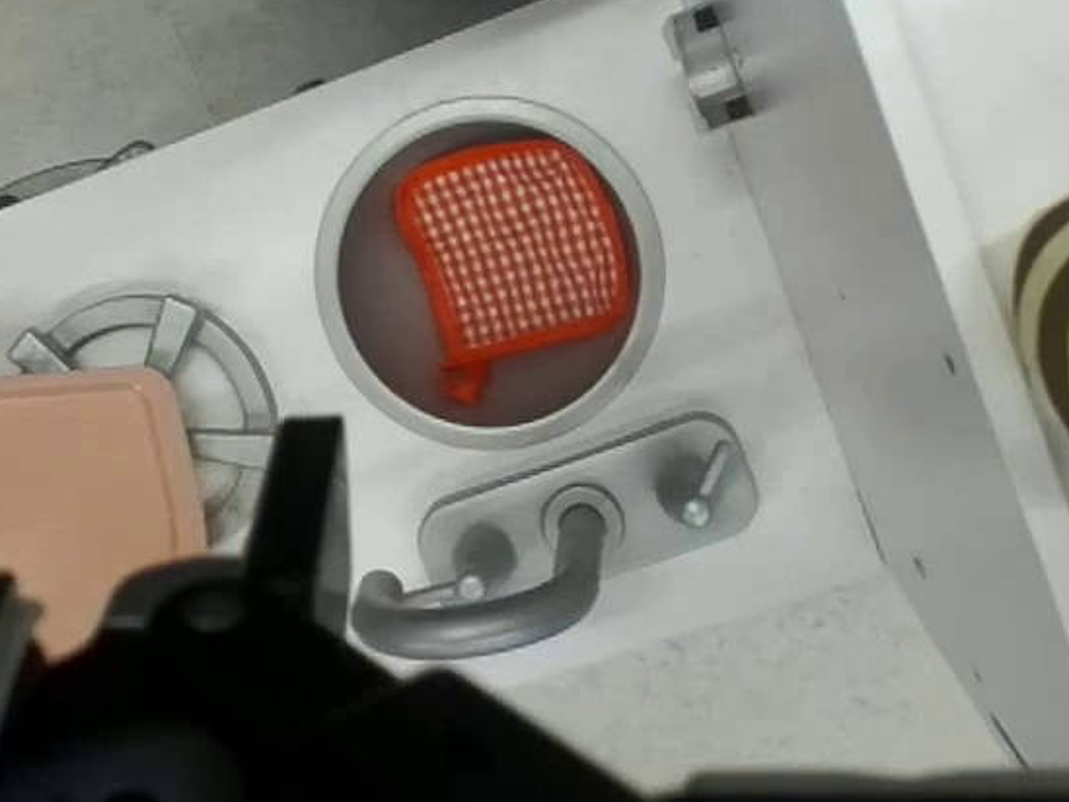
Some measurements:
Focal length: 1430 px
### will need to grip the pot holder at pixel <509, 211>, how wide is it
[A] 18.0 cm
[B] 10.3 cm
B

### What is the distance between the camera and the pot holder at pixel <509, 211>?
[A] 47.5 cm
[B] 68.8 cm
B

